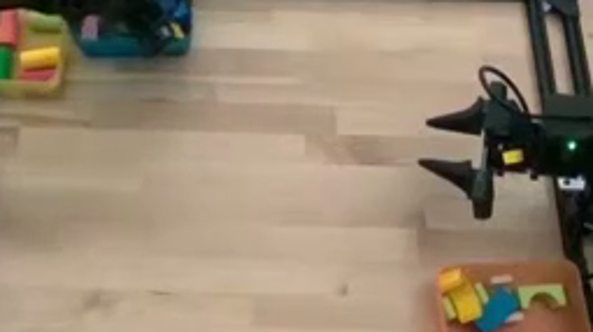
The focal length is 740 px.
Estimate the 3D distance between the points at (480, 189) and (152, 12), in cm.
49.3
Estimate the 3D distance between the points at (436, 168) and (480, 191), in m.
0.080
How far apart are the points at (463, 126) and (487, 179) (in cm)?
11.4
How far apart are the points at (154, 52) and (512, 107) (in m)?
0.473
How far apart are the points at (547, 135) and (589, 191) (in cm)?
9.8
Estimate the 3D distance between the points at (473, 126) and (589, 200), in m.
0.169
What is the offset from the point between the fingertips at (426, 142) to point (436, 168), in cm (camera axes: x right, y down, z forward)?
0.5, 3.2, -3.1
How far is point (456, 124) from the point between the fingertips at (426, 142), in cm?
4.8
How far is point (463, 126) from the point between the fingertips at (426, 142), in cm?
5.5
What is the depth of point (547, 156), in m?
0.899
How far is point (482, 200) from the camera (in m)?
0.888
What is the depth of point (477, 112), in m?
0.962
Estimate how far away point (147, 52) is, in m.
1.025
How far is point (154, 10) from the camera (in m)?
1.030
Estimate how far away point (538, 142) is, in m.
0.907
